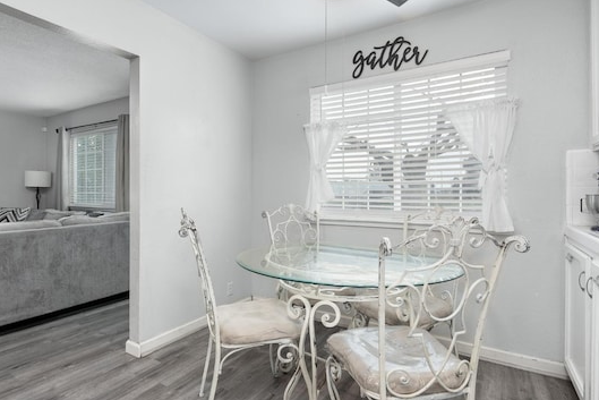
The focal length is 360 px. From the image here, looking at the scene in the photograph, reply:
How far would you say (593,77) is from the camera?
2.13 metres

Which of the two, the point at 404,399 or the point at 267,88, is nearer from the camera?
the point at 404,399

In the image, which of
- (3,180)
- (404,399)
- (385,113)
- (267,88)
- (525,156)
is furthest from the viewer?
(3,180)

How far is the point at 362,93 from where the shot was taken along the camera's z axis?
3038 millimetres

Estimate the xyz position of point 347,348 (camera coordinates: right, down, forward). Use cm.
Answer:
(20, 63, 154)

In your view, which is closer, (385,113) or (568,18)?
(568,18)

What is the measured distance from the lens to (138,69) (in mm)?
2487

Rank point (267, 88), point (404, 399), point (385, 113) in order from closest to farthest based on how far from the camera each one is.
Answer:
point (404, 399) < point (385, 113) < point (267, 88)

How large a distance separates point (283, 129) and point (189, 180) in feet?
3.44

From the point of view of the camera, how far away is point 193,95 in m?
2.95

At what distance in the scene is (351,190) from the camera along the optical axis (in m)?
3.12

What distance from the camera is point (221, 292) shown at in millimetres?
3347

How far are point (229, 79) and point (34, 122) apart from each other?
203 inches

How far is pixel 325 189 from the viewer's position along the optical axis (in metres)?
3.15

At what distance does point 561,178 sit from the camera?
2307mm

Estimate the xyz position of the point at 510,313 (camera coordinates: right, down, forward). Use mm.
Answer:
(1424, 767, 2473)

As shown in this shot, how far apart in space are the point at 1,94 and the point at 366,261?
582 cm

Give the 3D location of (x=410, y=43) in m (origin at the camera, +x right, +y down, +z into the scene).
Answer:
(0.86, -1.22, 2.78)

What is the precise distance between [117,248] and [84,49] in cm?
206

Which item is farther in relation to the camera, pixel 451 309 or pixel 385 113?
pixel 385 113

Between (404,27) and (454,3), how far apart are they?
376mm

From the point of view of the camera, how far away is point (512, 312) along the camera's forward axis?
2467mm

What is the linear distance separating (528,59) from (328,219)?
71.9 inches
